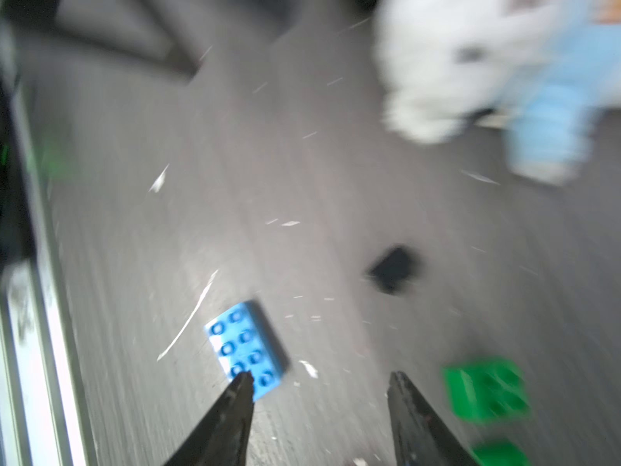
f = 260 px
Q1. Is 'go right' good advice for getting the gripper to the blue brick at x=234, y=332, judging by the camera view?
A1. no

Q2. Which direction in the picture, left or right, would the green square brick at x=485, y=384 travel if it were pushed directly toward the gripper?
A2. left

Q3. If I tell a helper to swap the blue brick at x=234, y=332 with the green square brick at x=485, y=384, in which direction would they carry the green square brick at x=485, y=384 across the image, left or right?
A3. left

